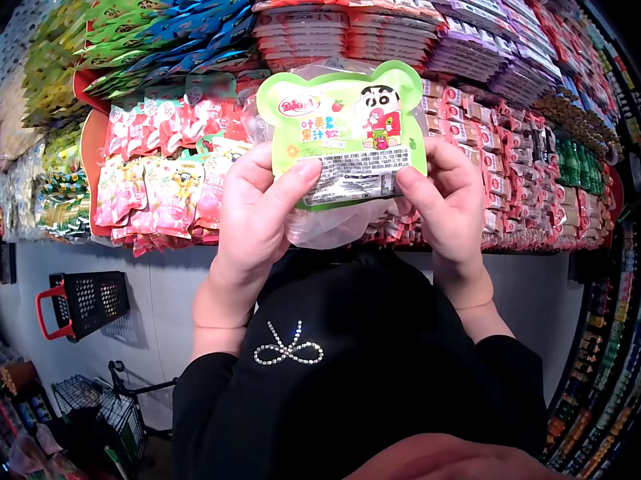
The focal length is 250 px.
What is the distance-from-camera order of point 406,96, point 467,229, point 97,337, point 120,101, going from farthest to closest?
1. point 97,337
2. point 120,101
3. point 467,229
4. point 406,96

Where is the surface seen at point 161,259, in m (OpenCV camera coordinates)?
(-1.065, 0.130, 1.399)

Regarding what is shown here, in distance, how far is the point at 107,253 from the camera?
137.3 cm

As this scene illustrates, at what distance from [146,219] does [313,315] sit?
0.971 ft

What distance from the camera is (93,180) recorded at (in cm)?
28.1

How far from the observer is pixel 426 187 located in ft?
0.444

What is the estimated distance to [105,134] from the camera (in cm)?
27.3

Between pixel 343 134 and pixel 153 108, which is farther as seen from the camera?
pixel 153 108

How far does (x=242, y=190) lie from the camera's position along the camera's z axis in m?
0.151

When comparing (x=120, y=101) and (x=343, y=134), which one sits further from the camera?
(x=120, y=101)

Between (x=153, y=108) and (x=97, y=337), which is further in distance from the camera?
(x=97, y=337)

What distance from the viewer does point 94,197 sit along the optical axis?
28.4 centimetres

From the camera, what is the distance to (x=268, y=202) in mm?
137

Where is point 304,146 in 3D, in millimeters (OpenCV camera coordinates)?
(-8, -55, 137)

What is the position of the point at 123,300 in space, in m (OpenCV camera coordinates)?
(-1.398, 0.431, 1.304)

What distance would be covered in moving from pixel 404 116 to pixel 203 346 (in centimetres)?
29.6

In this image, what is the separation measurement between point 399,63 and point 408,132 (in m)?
0.044

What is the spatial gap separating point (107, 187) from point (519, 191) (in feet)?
2.256

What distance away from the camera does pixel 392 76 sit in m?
0.119

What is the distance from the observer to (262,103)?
0.421ft

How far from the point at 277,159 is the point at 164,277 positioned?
1.624 m

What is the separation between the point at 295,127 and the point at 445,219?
10.6 centimetres

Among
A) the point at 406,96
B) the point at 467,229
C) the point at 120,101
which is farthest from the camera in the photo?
the point at 120,101
